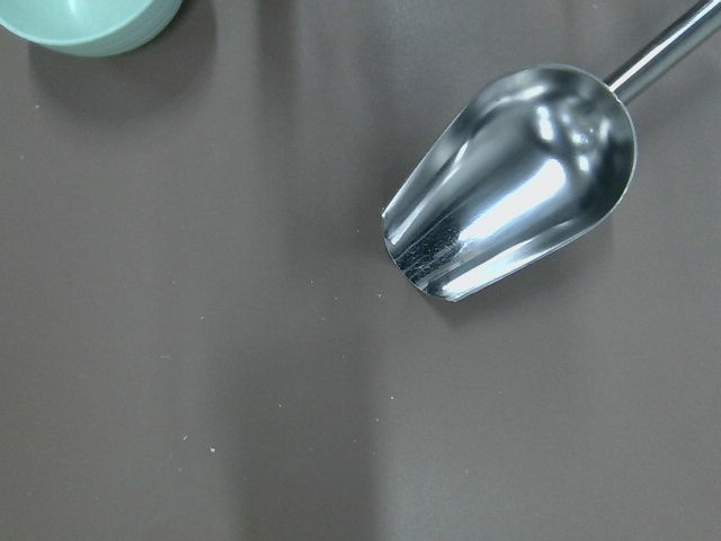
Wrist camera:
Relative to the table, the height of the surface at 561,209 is 0.024 metres.
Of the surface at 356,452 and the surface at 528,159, the surface at 356,452 is lower.
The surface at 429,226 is 0.017 metres above the table.
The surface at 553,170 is 0.025 metres above the table.
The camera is 0.328 metres above the table.
